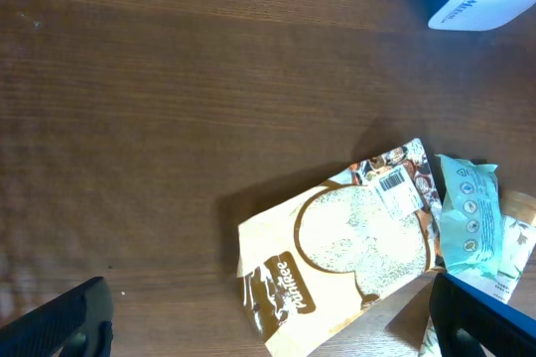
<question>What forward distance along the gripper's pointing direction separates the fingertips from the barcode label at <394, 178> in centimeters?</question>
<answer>22.8 centimeters</answer>
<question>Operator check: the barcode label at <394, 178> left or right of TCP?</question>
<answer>right</answer>
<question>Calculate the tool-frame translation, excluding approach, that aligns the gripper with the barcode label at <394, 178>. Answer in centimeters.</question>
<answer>right by 12.5 centimeters / down by 7.4 centimeters</answer>
